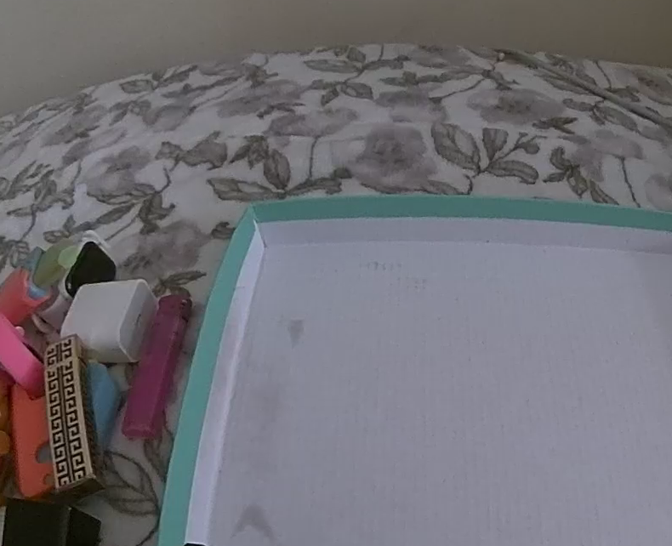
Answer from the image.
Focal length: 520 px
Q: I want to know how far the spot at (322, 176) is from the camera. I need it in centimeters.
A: 34.4
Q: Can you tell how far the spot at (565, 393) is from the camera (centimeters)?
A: 21.4
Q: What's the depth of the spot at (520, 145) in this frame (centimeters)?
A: 33.4
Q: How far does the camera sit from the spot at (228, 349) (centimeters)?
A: 24.9
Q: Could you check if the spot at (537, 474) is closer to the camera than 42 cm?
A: Yes
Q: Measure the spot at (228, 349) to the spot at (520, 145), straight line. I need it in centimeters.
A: 22.9
